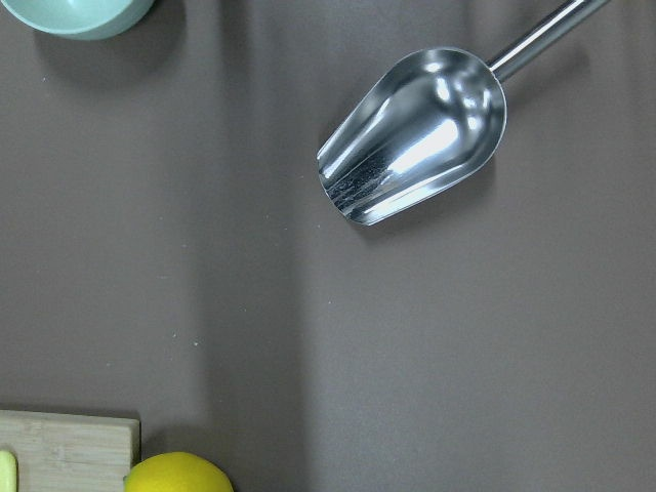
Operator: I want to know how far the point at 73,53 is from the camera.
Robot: About 40.5 centimeters.
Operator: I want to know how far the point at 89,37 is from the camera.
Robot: About 36.2 centimeters.
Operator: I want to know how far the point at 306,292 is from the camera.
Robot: About 38.9 centimeters.
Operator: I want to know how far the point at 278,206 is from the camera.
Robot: About 39.0 centimeters.
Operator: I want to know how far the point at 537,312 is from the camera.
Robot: About 37.3 centimeters.
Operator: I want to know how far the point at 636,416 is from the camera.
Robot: About 36.8 centimeters.
